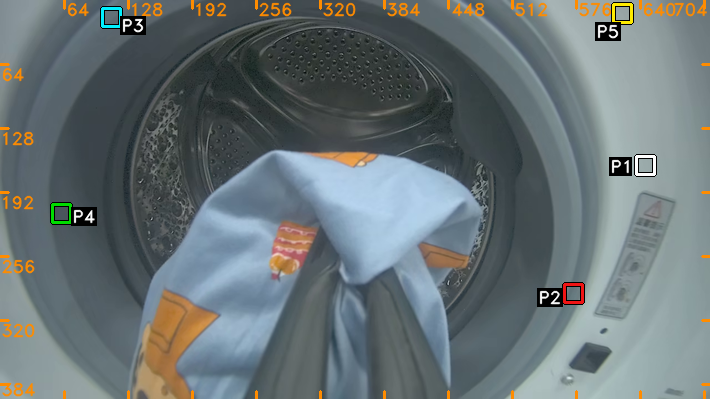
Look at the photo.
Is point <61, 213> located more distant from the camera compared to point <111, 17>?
Yes.
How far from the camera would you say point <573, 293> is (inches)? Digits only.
6.4
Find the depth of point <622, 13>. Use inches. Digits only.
4.4
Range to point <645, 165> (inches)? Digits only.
5.3
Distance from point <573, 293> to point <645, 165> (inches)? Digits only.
3.2
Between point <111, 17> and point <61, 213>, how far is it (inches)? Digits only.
4.3
